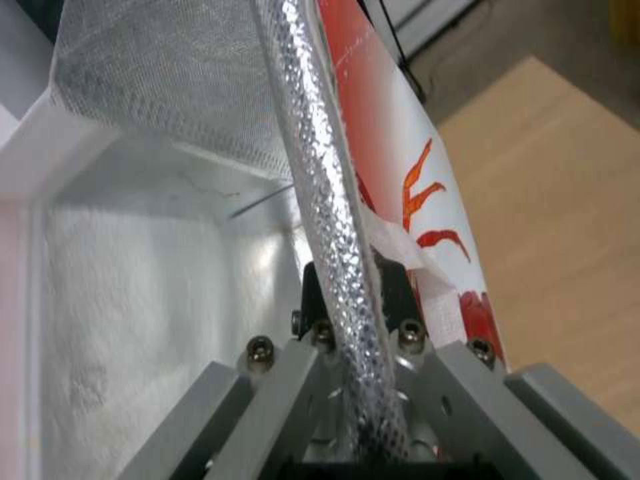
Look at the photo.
Query: Estimate the camera's range to pixel (x=487, y=51). Use centimetres.
Result: around 191.5 centimetres
Query: Pixel (x=169, y=333) is how far from the camera? Use centimetres.
Result: around 23.3 centimetres
Query: Looking at this photo, what's the depth of pixel (x=142, y=305)? Use centimetres.
Result: around 22.2 centimetres
Query: Looking at this photo, what's the depth of pixel (x=506, y=161)? Use centimetres.
Result: around 47.4 centimetres
